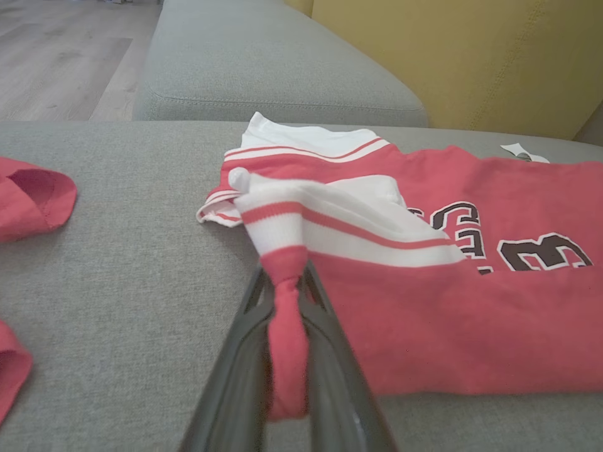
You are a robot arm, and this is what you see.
am i right that the spot at (438, 81) is further from camera than the yellow back cushion @ (478, 57)
Write 1 for yes and 0 for no. 1
Depth reading at the spot at (203, 195)? about 22.5 cm
The spot at (142, 131) is how far from the camera? about 30.6 cm
How far into the scene is the spot at (54, 358), counting from the camera? about 12.6 cm
The spot at (285, 222) and the spot at (441, 85): how much farther off is the second one? about 56.4 cm
From where this photo was taken, how far away is the spot at (16, 182)? about 18.5 cm
